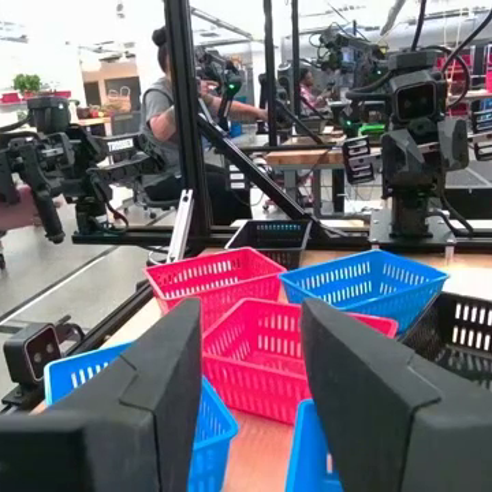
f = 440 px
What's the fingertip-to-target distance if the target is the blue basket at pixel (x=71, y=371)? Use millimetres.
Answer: 308 millimetres
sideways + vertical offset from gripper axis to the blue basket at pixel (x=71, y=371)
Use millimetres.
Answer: left 134 millimetres, down 173 millimetres
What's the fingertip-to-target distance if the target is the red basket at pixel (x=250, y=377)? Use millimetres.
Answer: 279 millimetres
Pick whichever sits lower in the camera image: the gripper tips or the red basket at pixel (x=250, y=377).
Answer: the red basket at pixel (x=250, y=377)
